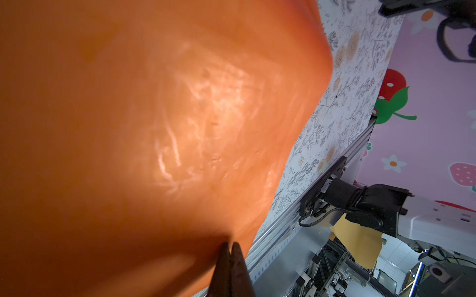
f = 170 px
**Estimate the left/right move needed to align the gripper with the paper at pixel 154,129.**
0.8 inches to the left

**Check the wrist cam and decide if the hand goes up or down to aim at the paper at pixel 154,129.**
up

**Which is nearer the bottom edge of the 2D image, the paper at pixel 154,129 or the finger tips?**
the finger tips

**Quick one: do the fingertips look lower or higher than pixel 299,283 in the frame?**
higher

